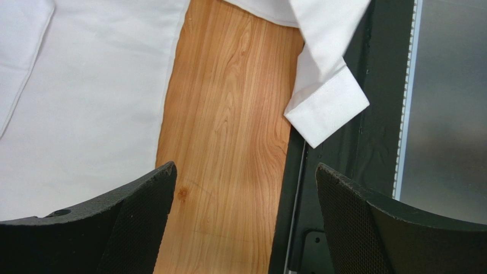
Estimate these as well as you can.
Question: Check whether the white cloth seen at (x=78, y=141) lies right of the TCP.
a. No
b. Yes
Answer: a. No

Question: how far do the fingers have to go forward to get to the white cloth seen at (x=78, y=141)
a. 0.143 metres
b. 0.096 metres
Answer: b. 0.096 metres

